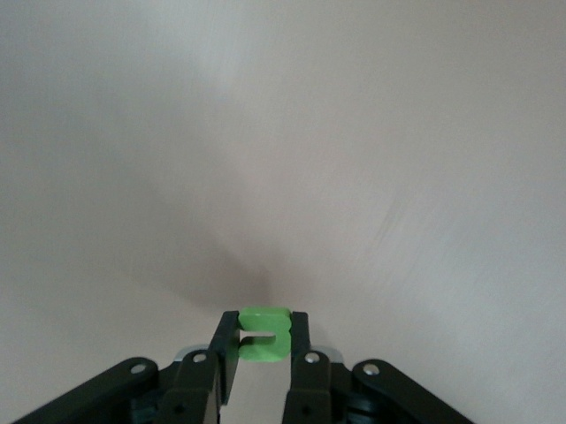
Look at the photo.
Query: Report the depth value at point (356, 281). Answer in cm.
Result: 18.2 centimetres
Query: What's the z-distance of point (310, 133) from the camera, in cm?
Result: 17.7 centimetres
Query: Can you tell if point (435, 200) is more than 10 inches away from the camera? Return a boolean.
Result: False
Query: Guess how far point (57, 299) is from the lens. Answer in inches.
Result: 7.2 inches
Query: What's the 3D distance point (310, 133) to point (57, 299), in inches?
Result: 6.4 inches
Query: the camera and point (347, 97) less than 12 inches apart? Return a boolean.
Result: True
